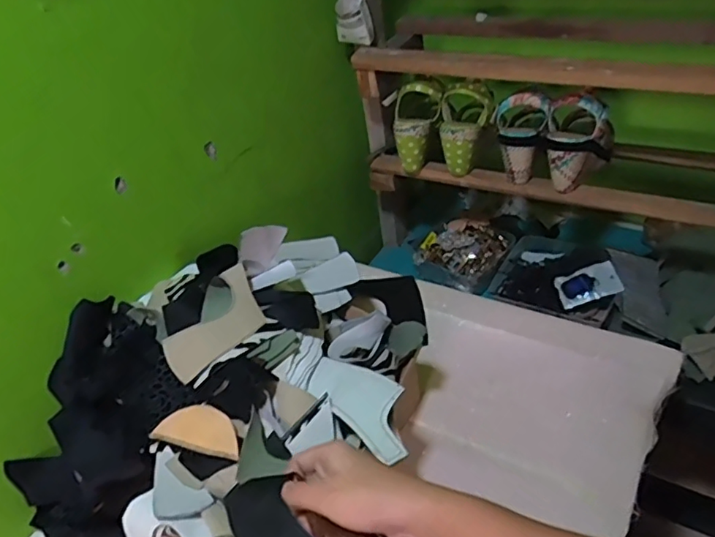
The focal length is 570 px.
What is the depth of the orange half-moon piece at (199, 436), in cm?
59.4
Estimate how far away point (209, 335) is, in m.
0.647
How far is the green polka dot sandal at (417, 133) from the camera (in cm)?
95.3
